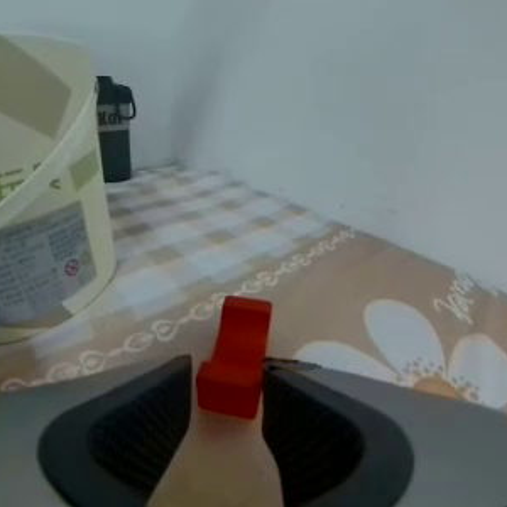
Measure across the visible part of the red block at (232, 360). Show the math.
Actual span ≈ 6.3 cm
Endpoints: (225, 414), (241, 298)
Span in pixels = √((241 - 225)² + (414 - 298)²) = 117 px
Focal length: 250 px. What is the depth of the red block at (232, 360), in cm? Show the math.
Distance from the camera = focal length × actual span / span in pixels = 250 × 6.3 / 117 = 13.5 cm
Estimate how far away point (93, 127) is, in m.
0.169
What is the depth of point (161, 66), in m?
0.604
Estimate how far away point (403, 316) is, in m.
0.178
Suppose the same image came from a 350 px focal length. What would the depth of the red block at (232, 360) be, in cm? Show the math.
Distance from the camera = focal length × actual span / span in pixels = 350 × 6.3 / 117 = 18.8 cm
